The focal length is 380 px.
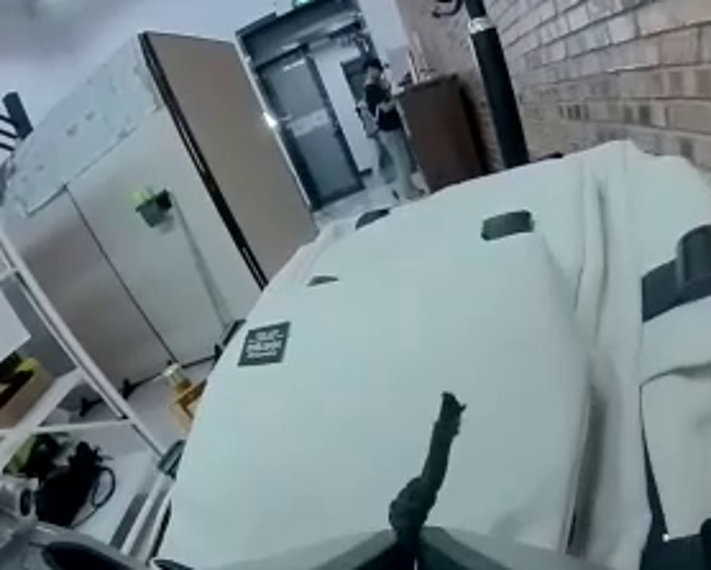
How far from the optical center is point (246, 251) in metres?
2.182

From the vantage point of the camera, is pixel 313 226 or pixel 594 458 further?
pixel 313 226

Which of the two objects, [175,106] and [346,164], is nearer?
[175,106]

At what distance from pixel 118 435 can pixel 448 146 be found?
2.608 meters

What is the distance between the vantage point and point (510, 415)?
11.6 centimetres

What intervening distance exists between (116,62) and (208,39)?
0.704m

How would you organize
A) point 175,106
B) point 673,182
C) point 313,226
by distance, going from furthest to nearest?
point 313,226 → point 175,106 → point 673,182

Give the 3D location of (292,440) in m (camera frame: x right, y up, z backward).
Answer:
(-0.033, -0.076, -0.182)

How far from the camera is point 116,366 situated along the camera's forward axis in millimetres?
2665

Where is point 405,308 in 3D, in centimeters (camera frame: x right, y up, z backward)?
(2.5, -1.2, -19.8)

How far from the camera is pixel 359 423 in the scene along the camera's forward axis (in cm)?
16.2

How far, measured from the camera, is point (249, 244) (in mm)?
2203

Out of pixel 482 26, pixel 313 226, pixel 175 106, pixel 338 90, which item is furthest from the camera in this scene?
pixel 338 90

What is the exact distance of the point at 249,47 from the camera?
16.677 feet

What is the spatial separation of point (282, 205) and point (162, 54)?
1.159 metres

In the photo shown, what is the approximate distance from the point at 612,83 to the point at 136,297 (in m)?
2.609

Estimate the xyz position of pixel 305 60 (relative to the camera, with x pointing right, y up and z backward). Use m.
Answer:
(-0.721, 3.014, -4.973)

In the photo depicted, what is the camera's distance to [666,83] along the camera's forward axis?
544 mm

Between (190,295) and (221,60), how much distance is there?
1.517m

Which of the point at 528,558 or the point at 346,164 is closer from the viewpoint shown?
the point at 528,558

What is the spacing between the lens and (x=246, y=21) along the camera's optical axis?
4754 mm

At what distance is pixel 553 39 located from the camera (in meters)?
0.957

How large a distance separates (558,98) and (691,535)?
4.379 ft
